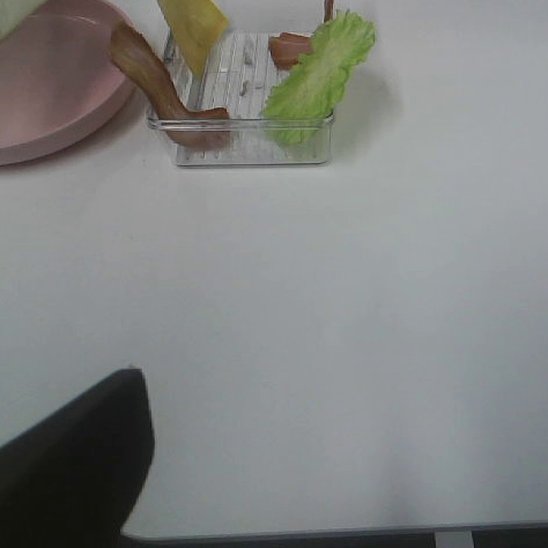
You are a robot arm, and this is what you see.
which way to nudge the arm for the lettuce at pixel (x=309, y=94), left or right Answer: Left.
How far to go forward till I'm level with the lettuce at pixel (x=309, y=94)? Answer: 35.0 centimetres.
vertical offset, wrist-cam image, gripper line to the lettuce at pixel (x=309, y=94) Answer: Up: 2.6 centimetres.
